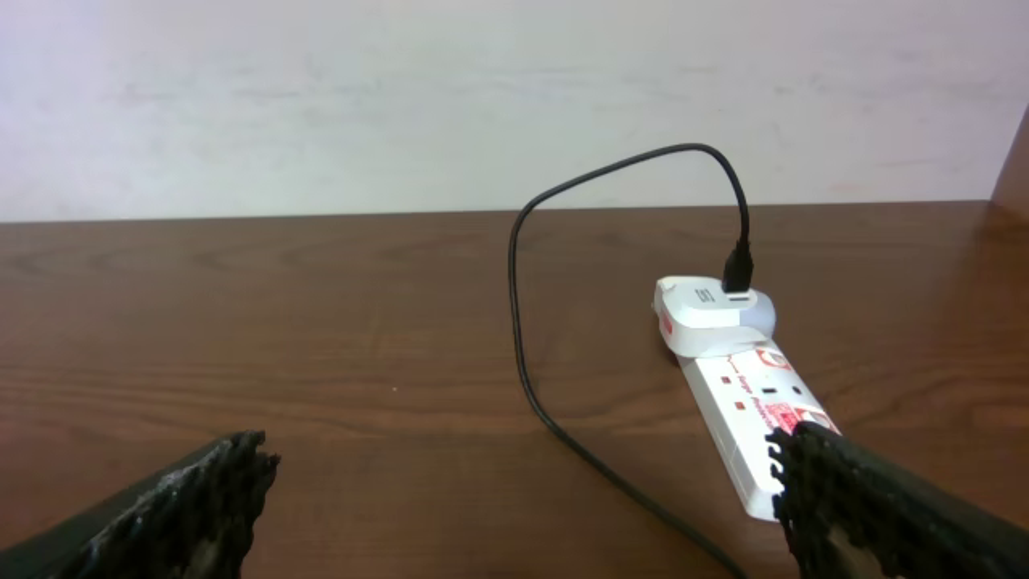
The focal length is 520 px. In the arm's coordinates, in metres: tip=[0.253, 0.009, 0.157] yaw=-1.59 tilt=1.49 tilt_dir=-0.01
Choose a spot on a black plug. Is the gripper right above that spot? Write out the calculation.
Black plug: at (737, 274)
Spot straight below the gripper: below the image
Offset right in the image ≈ 0.142 m
Offset up in the image ≈ 0.237 m
Image right, in the arm's axes = (cos(yaw), sin(yaw)) = (cos(-1.59), sin(-1.59)) = (-0.019, -1.000)
Image up, in the arm's axes = (-sin(yaw), cos(yaw)) = (1.000, -0.019)
Move = offset right · image right + offset up · image up = 0.142 · (-0.019, -1.000) + 0.237 · (1.000, -0.019) = (0.234, -0.147) m
New position = tip + move = (0.253, 0.009) + (0.234, -0.147) = (0.487, -0.138) m
Distance to move = √(0.234² + (-0.147)²) = 0.276 m
Lined up (within 0.02 m)? 0.276 ≥ 0.02, so no
